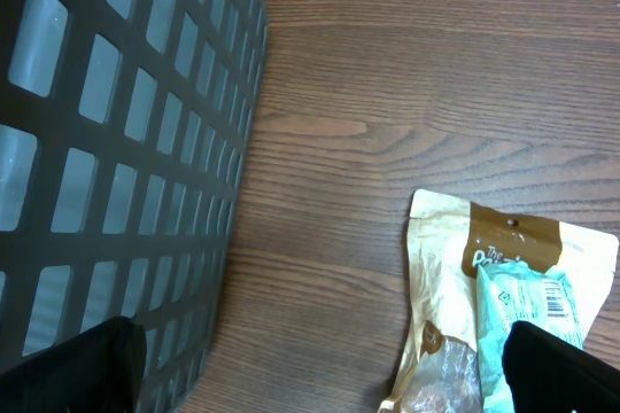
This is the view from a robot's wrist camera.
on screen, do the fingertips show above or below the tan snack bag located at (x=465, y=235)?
below
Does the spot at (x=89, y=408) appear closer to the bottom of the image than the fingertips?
yes
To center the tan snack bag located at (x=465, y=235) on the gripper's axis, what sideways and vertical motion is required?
right: 10.9 centimeters, down: 6.6 centimeters
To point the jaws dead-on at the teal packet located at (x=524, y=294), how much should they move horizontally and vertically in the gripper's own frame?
right: 13.8 centimeters, down: 8.8 centimeters
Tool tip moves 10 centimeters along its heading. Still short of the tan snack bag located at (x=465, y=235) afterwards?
yes
